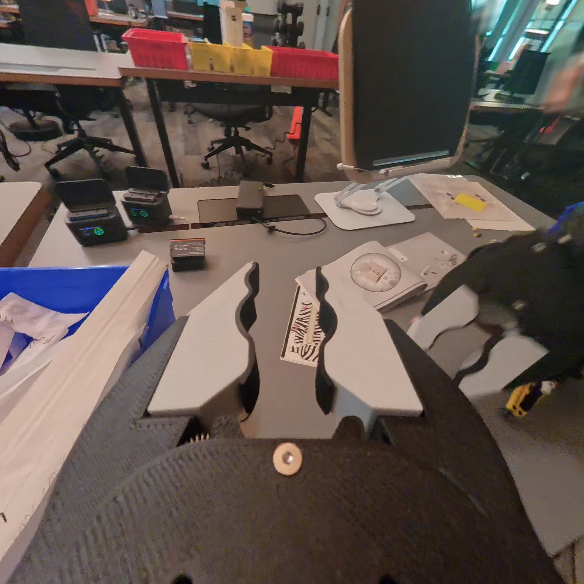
[request] Report the depth value at the small black box near (x=187, y=249).
[reply] The camera sees the small black box near (x=187, y=249) at a depth of 0.41 m.
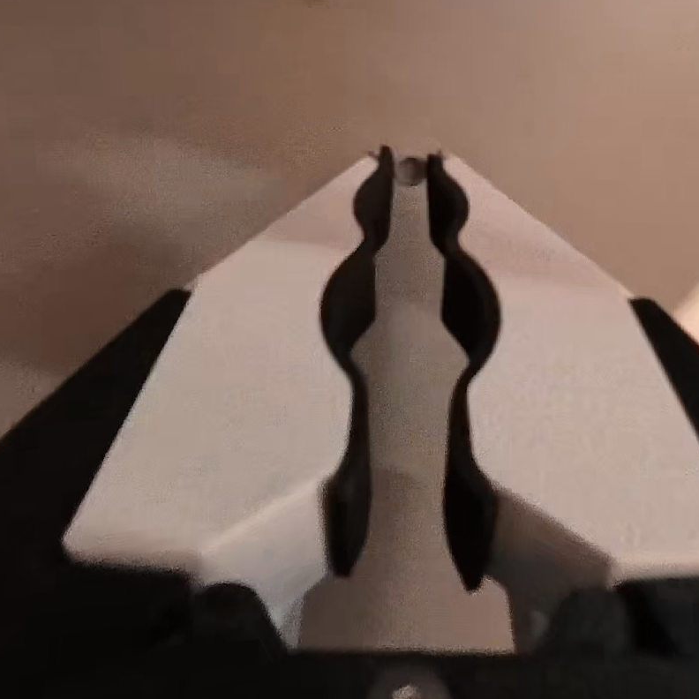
[request] Report the depth value at the surface at (x=268, y=236).
[reply] The camera sees the surface at (x=268, y=236) at a depth of 0.11 m.
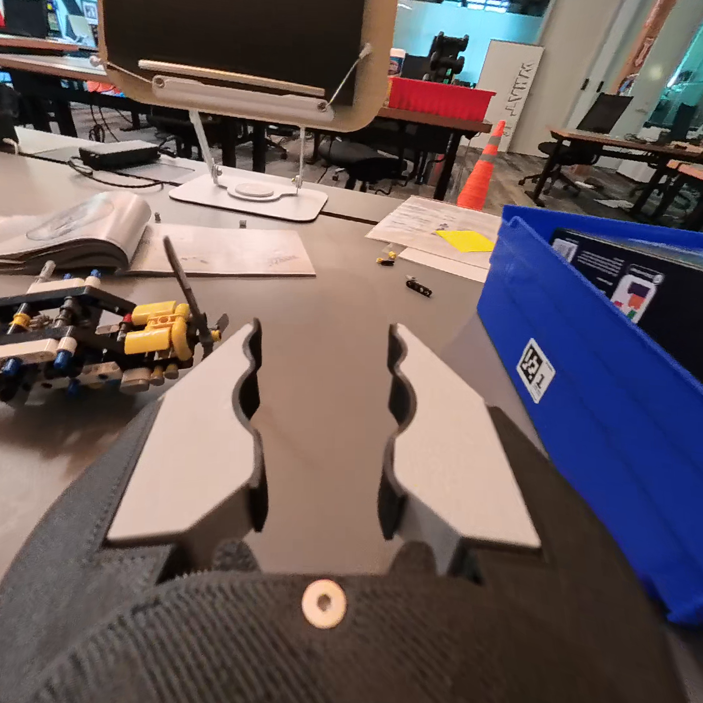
[request] Report the depth value at the blue bin near (x=621, y=391).
[reply] The camera sees the blue bin near (x=621, y=391) at a depth of 0.19 m.
